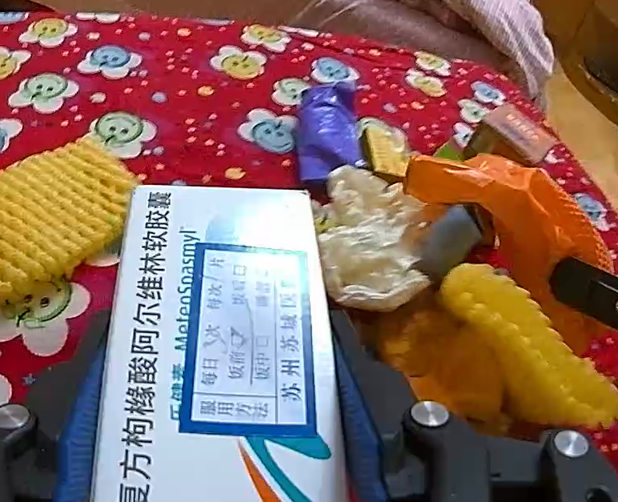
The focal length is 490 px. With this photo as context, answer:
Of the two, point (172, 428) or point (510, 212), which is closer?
point (172, 428)

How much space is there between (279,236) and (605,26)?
9.568 ft

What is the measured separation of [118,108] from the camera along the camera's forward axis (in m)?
0.251

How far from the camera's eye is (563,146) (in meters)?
0.399

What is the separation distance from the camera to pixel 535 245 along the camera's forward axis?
0.184 m

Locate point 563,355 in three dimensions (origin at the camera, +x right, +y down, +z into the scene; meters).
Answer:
(0.083, 0.035, 0.142)

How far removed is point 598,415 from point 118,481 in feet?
0.459

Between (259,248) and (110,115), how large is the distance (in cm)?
17.8

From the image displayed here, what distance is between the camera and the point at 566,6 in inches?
94.26

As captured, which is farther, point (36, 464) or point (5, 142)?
point (5, 142)

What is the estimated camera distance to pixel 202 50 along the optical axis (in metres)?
0.313

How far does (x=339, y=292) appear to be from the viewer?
7.07 inches

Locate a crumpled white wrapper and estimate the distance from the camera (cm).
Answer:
(365, 243), 18.5 cm

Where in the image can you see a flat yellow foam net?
(41, 215)

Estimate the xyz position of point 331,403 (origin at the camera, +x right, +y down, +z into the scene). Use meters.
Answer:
(0.005, 0.030, 0.095)

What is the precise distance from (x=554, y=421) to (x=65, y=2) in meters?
1.302

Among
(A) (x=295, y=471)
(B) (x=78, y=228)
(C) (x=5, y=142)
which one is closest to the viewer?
(A) (x=295, y=471)

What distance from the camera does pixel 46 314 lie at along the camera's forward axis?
162 mm

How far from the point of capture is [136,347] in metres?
0.094
